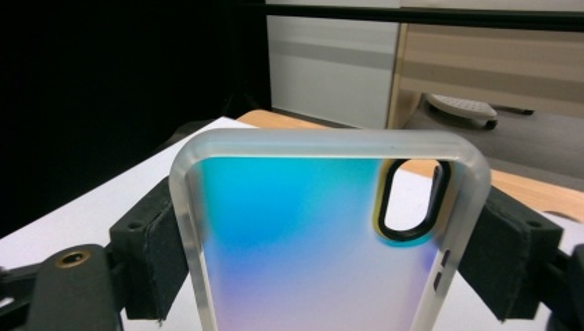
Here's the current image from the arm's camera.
In this image, the depth of the surface at (537, 97) is roughly 45.1 inches.
The distance from the surface at (130, 266) to the surface at (521, 235) is 3.2 inches.
The vector from the surface at (475, 127) to the surface at (537, 97) has a length of 23.2 inches.
Relative to the camera, the surface at (521, 235) sits at a depth of 2.5 inches.
Of the surface at (541, 65) and the surface at (475, 127), the lower depth value goes to the surface at (541, 65).
From where the picture was taken, the surface at (130, 266) is about 2.5 inches away.
Measured from the camera, the surface at (68, 88) is 39.8 inches away.
Relative to the camera, the surface at (407, 119) sits at a depth of 70.6 inches.
